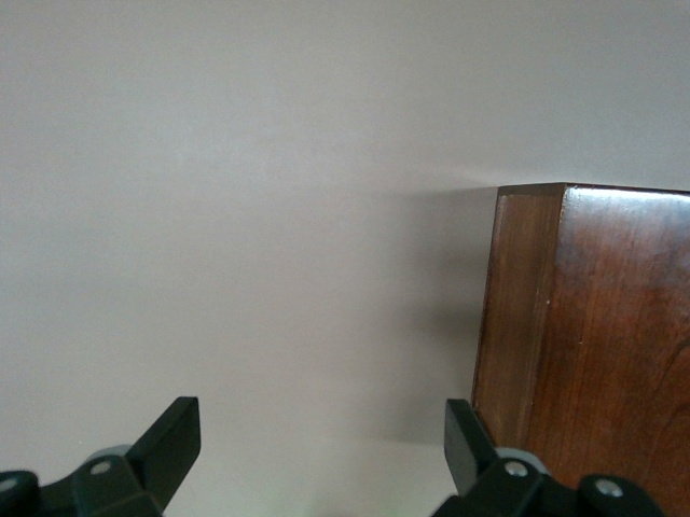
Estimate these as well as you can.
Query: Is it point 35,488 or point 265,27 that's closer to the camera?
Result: point 35,488
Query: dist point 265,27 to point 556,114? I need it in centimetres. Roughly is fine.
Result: 42 centimetres
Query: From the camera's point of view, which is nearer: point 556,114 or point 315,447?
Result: point 556,114
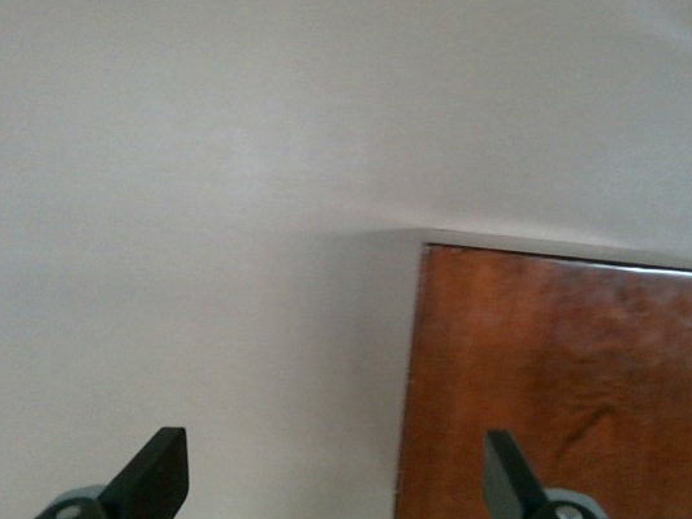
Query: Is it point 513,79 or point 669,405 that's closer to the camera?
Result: point 669,405
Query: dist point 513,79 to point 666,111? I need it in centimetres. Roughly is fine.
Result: 17 centimetres
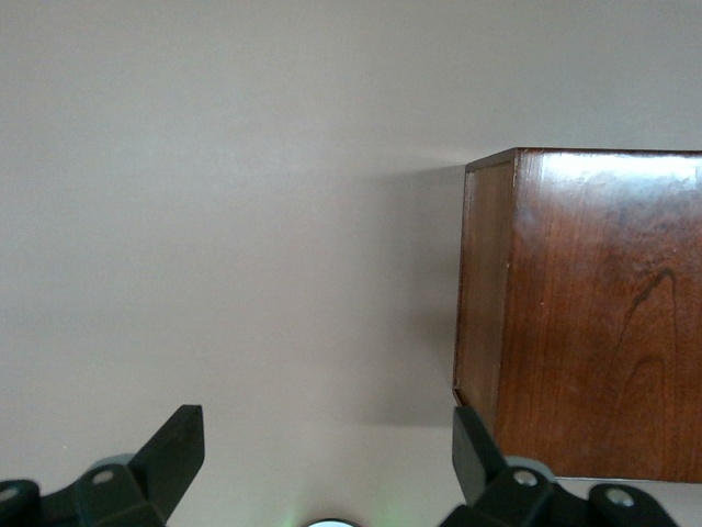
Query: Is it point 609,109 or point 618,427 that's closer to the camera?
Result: point 618,427
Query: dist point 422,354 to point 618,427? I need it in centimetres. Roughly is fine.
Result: 28 centimetres
